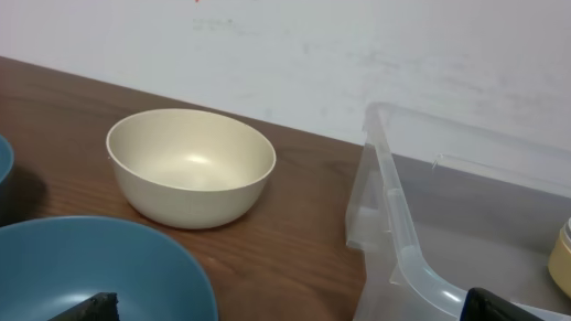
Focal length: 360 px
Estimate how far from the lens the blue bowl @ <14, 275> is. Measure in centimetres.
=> 24.1 centimetres.
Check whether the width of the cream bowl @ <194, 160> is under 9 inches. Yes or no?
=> Yes.
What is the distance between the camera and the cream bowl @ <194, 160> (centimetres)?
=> 43.8 centimetres.
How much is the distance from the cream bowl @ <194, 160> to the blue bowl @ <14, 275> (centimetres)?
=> 22.9 centimetres.
